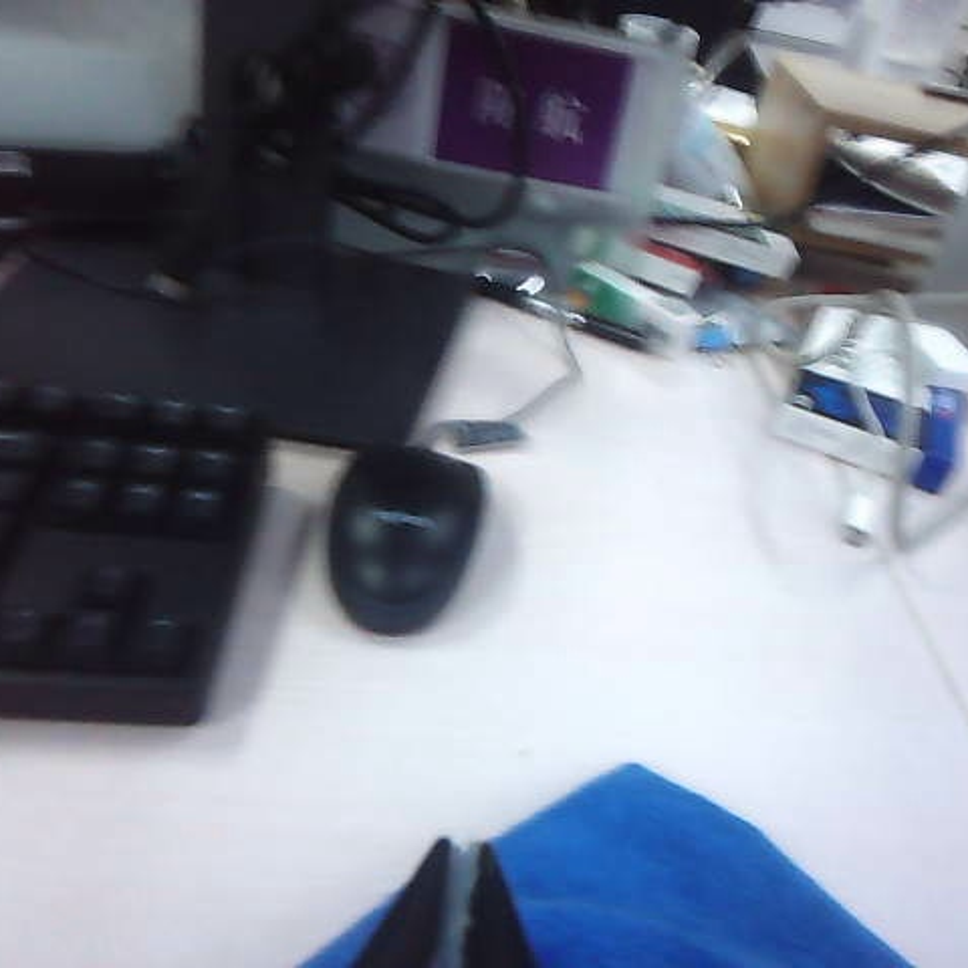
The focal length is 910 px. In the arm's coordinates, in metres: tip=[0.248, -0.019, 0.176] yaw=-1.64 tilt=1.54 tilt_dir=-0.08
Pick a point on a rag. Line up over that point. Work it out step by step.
Rag: at (656, 888)
Spot straight below the gripper: below the image
Error right in the image: about 0.055 m
Error up in the image: about 0.090 m
Image right, in the arm's axes = (cos(yaw), sin(yaw)) = (cos(-1.64), sin(-1.64)) = (-0.069, -0.998)
Image up, in the arm's axes = (-sin(yaw), cos(yaw)) = (0.998, -0.069)
Move = error right * image right + error up * image up = 0.055 * (-0.069, -0.998) + 0.090 * (0.998, -0.069) = (0.086, -0.061) m
Goal = tip + move = (0.248, -0.019) + (0.086, -0.061) = (0.334, -0.080) m
Distance to move = sqrt(0.086^2 + (-0.061)^2) = 0.105 m
Lined up before the move (within 0.02 m)? 0.105 >= 0.02, so no
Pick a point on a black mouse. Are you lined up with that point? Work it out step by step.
Black mouse: at (404, 535)
Spot straight below the gripper: below the image
Error right in the image: about -0.030 m
Error up in the image: about 0.217 m
Image right, in the arm's axes = (cos(yaw), sin(yaw)) = (cos(-1.64), sin(-1.64)) = (-0.069, -0.998)
Image up, in the arm's axes = (-sin(yaw), cos(yaw)) = (0.998, -0.069)
Move = error right * image right + error up * image up = -0.030 * (-0.069, -0.998) + 0.217 * (0.998, -0.069) = (0.219, 0.015) m
Goal = tip + move = (0.248, -0.019) + (0.219, 0.015) = (0.467, -0.004) m
Distance to move = sqrt(0.219^2 + 0.015^2) = 0.220 m
Lined up (within 0.02 m)? 0.220 >= 0.02, so no
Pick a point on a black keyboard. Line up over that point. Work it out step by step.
Black keyboard: at (61, 565)
Spot straight below the gripper: below the image
Error right in the image: about -0.136 m
Error up in the image: about 0.182 m
Image right, in the arm's axes = (cos(yaw), sin(yaw)) = (cos(-1.64), sin(-1.64)) = (-0.069, -0.998)
Image up, in the arm's axes = (-sin(yaw), cos(yaw)) = (0.998, -0.069)
Move = error right * image right + error up * image up = -0.136 * (-0.069, -0.998) + 0.182 * (0.998, -0.069) = (0.191, 0.123) m
Goal = tip + move = (0.248, -0.019) + (0.191, 0.123) = (0.439, 0.104) m
Distance to move = sqrt(0.191^2 + 0.123^2) = 0.227 m
Lined up before the move (within 0.02 m)? 0.227 >= 0.02, so no
